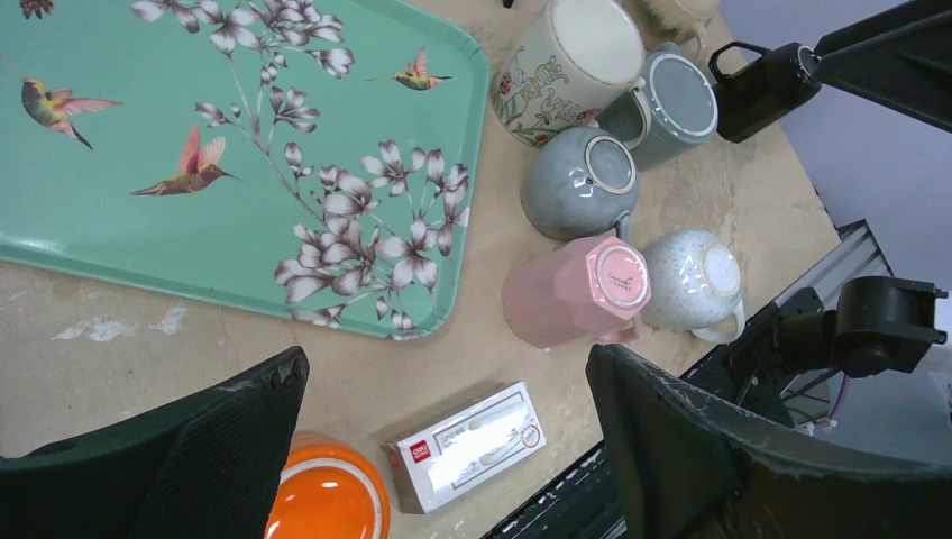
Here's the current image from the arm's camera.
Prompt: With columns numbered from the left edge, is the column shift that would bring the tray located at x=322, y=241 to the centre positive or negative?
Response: Positive.

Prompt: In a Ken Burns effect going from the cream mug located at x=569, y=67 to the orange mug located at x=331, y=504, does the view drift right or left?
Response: Left.

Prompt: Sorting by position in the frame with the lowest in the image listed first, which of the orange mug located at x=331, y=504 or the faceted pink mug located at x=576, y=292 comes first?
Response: The orange mug.

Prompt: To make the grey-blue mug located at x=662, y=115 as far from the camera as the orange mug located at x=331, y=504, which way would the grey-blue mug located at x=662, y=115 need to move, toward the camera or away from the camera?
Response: Toward the camera.

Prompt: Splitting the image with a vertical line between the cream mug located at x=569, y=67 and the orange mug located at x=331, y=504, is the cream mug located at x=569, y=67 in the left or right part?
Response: Right.

